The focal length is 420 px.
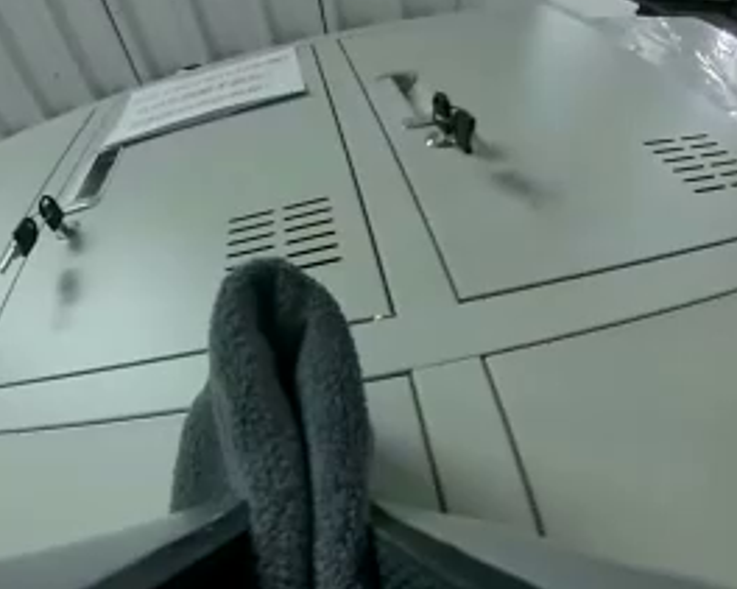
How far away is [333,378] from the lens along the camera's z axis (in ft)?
0.349

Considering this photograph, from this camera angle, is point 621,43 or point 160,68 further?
point 160,68

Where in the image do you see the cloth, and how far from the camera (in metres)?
(294, 417), 0.101 metres

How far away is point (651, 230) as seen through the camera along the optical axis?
0.220 metres

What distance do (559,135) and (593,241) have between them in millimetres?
110

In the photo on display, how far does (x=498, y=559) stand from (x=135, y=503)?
5.73 inches

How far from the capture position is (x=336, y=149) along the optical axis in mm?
299

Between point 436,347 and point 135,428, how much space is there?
0.467ft

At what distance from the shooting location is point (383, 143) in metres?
0.297

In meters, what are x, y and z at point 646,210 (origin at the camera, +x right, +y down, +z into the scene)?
(0.165, -0.049, 0.230)

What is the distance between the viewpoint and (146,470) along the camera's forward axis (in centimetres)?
15.6

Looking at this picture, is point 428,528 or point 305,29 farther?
point 305,29

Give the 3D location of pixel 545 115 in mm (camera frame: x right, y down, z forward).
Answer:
(138, -135, 304)

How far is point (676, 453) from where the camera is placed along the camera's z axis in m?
0.145

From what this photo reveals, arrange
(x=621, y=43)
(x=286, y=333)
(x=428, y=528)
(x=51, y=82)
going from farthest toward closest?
(x=51, y=82), (x=621, y=43), (x=286, y=333), (x=428, y=528)

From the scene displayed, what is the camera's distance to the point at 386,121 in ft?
1.044

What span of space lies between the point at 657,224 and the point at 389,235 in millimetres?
155

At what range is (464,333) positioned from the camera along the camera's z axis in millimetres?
189
